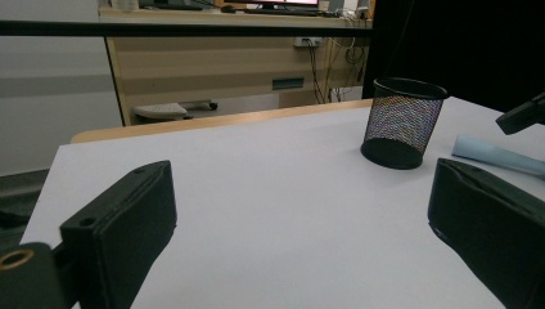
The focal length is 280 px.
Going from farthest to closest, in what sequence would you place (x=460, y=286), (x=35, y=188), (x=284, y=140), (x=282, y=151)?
(x=35, y=188), (x=284, y=140), (x=282, y=151), (x=460, y=286)

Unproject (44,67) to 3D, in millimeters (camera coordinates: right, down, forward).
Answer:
(-916, -349, 1108)

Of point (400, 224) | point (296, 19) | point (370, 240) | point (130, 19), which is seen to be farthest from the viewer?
point (296, 19)

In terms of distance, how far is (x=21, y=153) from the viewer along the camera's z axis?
3.938ft

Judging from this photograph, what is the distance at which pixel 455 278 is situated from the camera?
213 mm

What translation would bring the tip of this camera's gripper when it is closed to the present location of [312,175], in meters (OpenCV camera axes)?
(0.038, 0.018, 0.220)

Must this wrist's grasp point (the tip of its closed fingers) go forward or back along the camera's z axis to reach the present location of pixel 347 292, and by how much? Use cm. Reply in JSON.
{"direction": "forward", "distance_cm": 8.4}

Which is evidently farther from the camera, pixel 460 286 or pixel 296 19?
pixel 296 19

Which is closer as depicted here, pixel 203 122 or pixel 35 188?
pixel 203 122

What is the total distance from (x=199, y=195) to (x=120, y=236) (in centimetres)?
23.0

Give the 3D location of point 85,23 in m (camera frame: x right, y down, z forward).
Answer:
(-0.592, -0.412, 0.872)

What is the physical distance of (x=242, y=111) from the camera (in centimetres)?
223.9

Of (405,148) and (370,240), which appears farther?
(405,148)

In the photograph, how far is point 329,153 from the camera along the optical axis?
0.385 metres

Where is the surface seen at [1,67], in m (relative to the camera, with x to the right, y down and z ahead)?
(-1.028, -0.330, 1.053)

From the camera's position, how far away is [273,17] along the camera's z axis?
4.814ft

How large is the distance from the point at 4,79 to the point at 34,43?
0.594 ft

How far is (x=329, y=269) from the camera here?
0.215 metres

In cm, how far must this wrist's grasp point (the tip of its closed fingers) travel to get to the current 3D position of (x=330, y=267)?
13.5

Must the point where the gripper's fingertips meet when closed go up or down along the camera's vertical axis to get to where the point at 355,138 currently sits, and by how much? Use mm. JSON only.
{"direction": "up", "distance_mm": 33}

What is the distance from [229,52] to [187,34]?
16.55 inches

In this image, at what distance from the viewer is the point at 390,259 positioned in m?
0.226

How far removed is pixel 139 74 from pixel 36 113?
17.45 inches

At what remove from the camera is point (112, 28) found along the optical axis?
2.995 feet

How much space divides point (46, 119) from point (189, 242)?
4.356 feet

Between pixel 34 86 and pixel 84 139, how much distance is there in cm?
99.1

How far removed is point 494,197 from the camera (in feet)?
0.222
